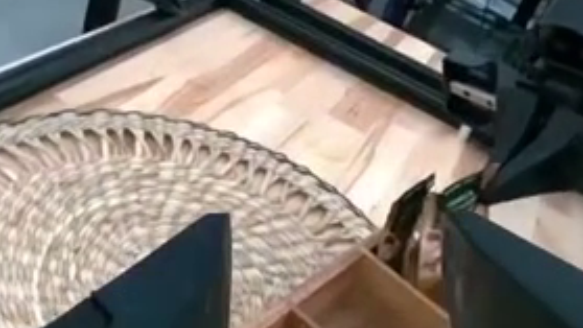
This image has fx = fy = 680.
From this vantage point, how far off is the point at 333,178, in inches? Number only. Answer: 22.8
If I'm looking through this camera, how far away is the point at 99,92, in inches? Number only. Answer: 22.3
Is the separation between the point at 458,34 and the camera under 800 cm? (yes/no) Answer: yes
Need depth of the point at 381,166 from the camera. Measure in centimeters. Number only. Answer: 62.5
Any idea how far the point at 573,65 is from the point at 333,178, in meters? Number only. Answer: 0.219
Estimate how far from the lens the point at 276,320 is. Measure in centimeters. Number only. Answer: 36.0
